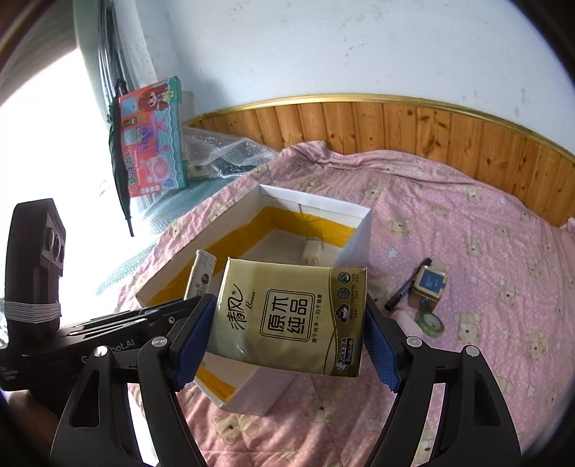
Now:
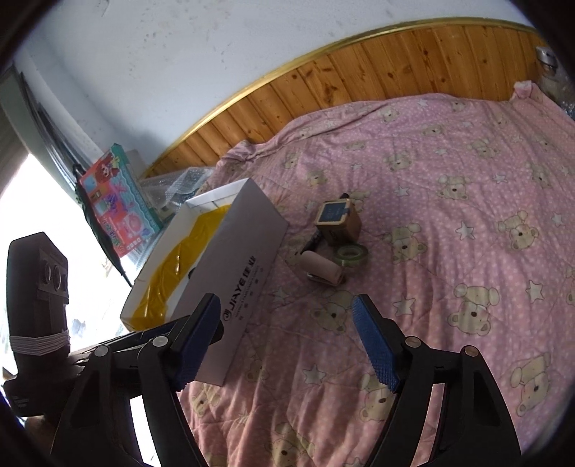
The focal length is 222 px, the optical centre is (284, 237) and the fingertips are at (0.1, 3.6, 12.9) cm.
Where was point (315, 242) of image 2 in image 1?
[399, 298]
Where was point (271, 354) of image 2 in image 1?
[341, 399]
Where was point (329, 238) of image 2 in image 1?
[414, 300]
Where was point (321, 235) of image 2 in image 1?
[405, 293]
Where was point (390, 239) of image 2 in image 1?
[458, 320]
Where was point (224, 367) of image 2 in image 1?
[271, 398]
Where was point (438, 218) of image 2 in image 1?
[493, 316]
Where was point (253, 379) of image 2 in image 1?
[309, 417]
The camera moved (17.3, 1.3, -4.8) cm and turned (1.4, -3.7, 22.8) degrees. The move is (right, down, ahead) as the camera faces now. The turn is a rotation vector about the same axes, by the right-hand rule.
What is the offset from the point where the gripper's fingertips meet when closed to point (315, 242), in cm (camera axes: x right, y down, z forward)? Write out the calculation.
Same point in image 1: (399, 298)
Lens distortion: too large to triangulate
Depth by eye ~ 33.3 cm
Right of the camera = (x - centre x) * depth / focal length = (315 - 284) * 33.3 / 222 = 4.6 cm
Down from the camera = (y - centre y) * depth / focal length = (242 - 237) * 33.3 / 222 = 0.8 cm
Offset = (right, down, depth) - fingertips = (4.6, 0.8, 33.3) - (0.1, 3.6, 12.9) = (4.5, -2.8, 20.4) cm
Would the fingertips close on that exact spot? no
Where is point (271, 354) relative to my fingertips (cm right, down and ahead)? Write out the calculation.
Same point in image 1: (341, 399)
Lens distortion: too large to triangulate
Depth by eye ~ 26.2 cm
Right of the camera ~ -1.7 cm
Down from the camera ~ 15.2 cm
Offset = (right, down, depth) - fingertips = (-1.7, 15.2, 26.2) - (0.1, 3.6, 12.9) = (-1.8, 11.6, 13.3) cm
Would the fingertips close on that exact spot? no
